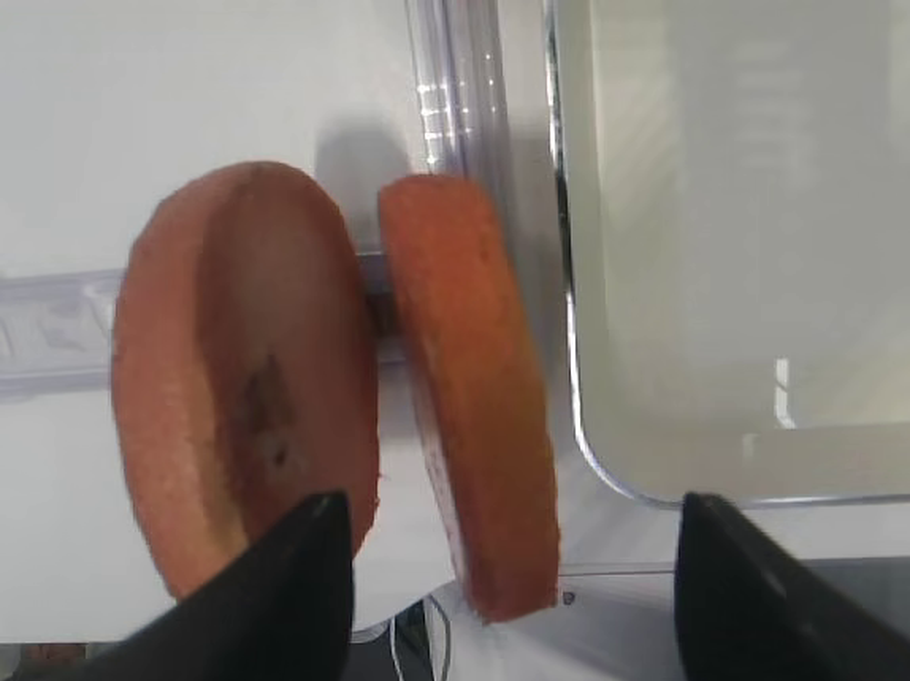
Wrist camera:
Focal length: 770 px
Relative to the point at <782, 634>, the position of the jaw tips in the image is higher.
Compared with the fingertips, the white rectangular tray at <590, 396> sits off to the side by 2 centimeters right.
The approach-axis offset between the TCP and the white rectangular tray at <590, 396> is 10 centimeters.
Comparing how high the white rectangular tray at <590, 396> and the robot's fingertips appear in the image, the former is higher.
